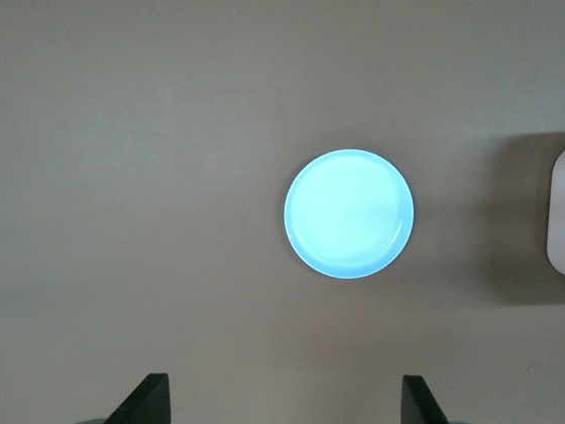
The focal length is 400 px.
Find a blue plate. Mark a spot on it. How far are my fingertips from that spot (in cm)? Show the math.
Where the fingertips would meet: pixel (285, 397), depth ≈ 16.4 cm
Blue plate: pixel (349, 207), depth ≈ 57.5 cm
Forward = object depth - fingertip depth = 57.5 - 16.4 = 41.1 cm
Right of the fingertips ≈ 6.7 cm
Down from the fingertips ≈ -12.1 cm
Total distance = sqrt(forward^2 + right^2 + down^2) = sqrt(41.1^2 + 6.7^2 + (-12.1)^2) = 43.4 cm
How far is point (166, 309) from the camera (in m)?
0.612
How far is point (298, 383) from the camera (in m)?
0.633
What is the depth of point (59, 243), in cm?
59.4
